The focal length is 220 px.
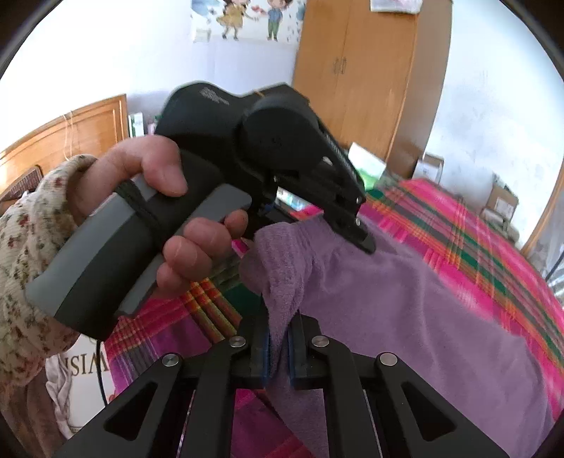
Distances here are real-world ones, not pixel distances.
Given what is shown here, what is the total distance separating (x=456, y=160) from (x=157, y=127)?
1572 millimetres

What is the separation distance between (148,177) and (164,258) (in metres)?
0.034

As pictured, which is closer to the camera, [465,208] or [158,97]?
[465,208]

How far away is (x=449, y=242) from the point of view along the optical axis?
0.849ft

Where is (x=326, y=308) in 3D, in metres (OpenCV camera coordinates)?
(0.030, 0.045, 0.138)

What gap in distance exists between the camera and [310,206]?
27.4 cm

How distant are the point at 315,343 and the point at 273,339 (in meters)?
0.020

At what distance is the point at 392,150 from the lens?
912 millimetres

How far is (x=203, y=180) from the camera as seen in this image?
0.314 ft

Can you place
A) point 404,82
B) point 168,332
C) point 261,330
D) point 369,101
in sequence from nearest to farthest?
point 261,330 < point 168,332 < point 404,82 < point 369,101

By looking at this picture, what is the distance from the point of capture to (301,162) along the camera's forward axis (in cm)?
10.8

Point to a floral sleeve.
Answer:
[31,240]

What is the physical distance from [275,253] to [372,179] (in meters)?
0.570

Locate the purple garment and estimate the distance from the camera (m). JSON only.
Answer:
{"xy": [405, 310], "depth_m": 0.133}

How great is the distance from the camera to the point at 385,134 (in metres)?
0.873

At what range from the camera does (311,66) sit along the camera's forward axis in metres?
1.029

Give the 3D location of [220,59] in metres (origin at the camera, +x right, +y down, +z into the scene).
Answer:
(-0.354, -1.065, 0.897)

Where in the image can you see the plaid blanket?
[469,225]

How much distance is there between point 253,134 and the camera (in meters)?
0.093

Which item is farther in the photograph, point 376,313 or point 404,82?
point 404,82
